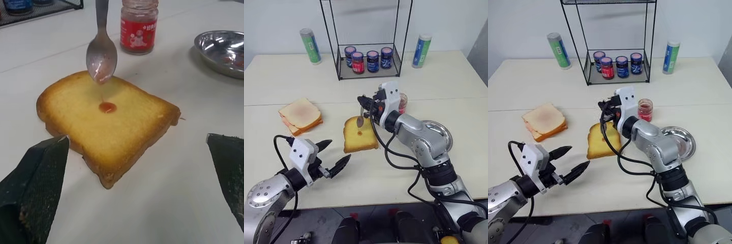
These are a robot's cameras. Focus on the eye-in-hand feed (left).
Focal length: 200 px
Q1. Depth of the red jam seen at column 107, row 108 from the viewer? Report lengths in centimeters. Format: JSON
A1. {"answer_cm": 20.7}

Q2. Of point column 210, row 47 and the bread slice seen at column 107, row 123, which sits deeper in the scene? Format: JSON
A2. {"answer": "point column 210, row 47"}

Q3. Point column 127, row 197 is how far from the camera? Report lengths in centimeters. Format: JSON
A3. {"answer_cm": 16.0}

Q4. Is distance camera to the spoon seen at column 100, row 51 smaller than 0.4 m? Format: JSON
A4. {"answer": true}

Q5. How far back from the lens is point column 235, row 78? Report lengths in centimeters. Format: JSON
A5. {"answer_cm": 29.0}

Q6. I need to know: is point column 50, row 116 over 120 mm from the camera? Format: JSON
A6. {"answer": true}

